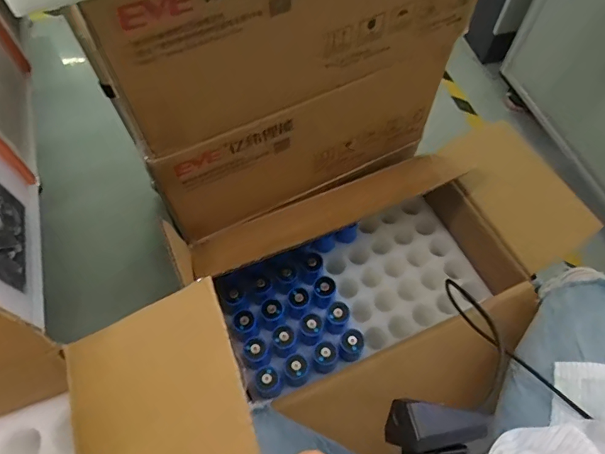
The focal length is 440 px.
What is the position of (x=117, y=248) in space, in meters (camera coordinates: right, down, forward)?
(-0.634, 0.074, 1.523)

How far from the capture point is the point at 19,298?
389 mm

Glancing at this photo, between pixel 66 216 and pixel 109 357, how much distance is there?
1.229 m

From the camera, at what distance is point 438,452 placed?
0.289m

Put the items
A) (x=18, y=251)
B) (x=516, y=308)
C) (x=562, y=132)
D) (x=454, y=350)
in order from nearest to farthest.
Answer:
(x=18, y=251) → (x=454, y=350) → (x=516, y=308) → (x=562, y=132)

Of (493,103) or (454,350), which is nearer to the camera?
(454,350)

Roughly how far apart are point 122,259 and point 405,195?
1.078 m

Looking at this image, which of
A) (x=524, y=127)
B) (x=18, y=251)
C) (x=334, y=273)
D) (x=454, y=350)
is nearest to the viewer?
(x=18, y=251)

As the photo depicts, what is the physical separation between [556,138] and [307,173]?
84.7 centimetres

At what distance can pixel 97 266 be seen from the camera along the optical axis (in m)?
1.527

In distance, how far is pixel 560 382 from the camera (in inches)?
20.44

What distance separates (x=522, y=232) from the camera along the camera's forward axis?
676mm

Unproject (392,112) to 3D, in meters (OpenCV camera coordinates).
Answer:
(0.145, -0.186, 0.722)

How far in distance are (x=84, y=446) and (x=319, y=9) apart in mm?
697

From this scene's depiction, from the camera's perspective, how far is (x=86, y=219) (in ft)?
4.763

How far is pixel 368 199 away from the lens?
3.027 ft

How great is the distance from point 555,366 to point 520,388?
2.03 inches

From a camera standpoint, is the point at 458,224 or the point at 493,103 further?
the point at 493,103

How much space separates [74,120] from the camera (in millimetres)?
1271

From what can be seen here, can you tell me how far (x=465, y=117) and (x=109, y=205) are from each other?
1157 millimetres

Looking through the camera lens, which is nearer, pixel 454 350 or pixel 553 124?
pixel 454 350

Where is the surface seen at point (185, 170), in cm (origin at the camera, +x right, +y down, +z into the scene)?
(-15.5, -7.6, 59.0)

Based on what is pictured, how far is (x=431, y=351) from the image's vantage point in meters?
0.590
